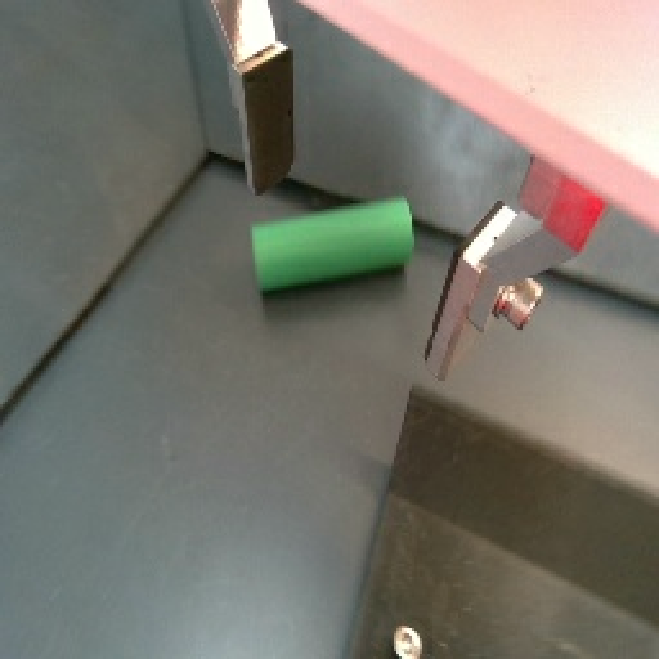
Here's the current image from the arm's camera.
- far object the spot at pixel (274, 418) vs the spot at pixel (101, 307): The spot at pixel (101, 307)
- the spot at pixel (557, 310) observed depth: 10 inches
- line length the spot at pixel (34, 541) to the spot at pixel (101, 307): 4 inches
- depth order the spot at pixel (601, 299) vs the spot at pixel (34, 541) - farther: The spot at pixel (601, 299)
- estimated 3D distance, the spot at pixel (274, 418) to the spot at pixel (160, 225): 6 inches
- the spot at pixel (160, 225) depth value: 12 inches
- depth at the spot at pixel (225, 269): 11 inches
